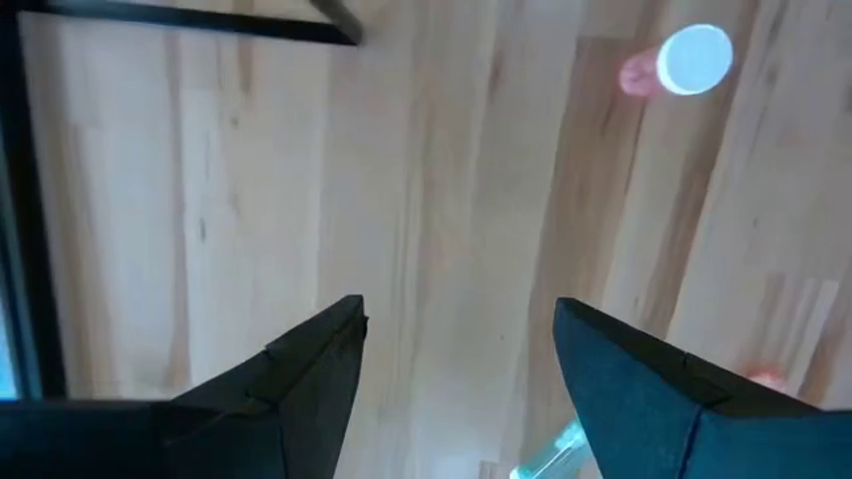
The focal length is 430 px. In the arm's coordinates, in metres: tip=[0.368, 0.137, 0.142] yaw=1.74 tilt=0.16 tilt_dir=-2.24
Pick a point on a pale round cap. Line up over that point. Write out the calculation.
Pale round cap: pixel (696, 52)
Spot straight below the gripper: (474, 217)
Gap right in the picture ≈ 0.087 m
Gap up in the picture ≈ 0.078 m
Picture right, in the arm's axes = (cos(yaw), sin(yaw)) = (cos(1.74), sin(1.74)) = (-0.168, 0.986)
Picture up, in the arm's axes = (-sin(yaw), cos(yaw)) = (-0.986, -0.168)
Move = gap right · picture right + gap up · picture up = 0.087 · (-0.168, 0.986) + 0.078 · (-0.986, -0.168) = (-0.092, 0.073) m
Goal = tip + move = (0.368, 0.137) + (-0.092, 0.073) = (0.276, 0.210) m
Length of the move = √((-0.092)² + 0.073²) = 0.117 m
Lined up to begin with (within 0.02 m)? 0.117 ≥ 0.02, so no
